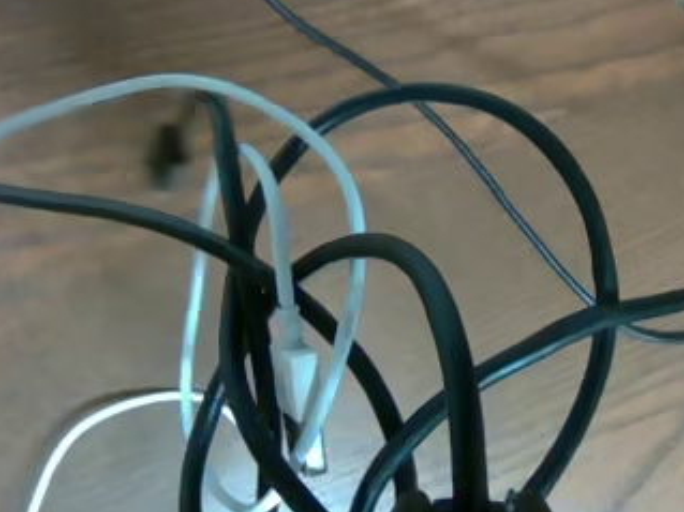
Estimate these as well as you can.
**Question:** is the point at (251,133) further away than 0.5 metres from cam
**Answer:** Nope

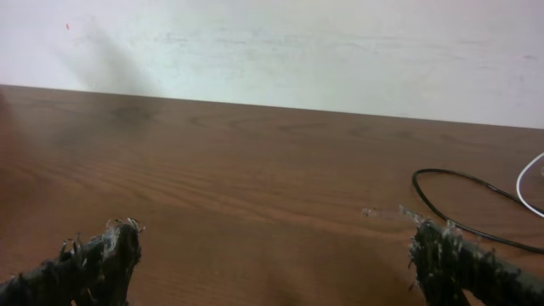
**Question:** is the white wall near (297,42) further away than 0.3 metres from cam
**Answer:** Yep

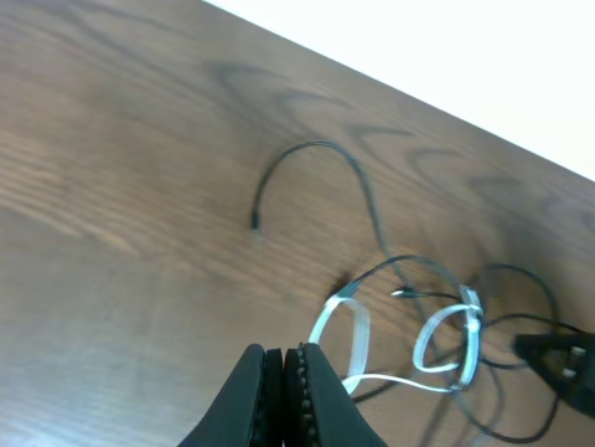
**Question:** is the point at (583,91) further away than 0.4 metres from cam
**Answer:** Yep

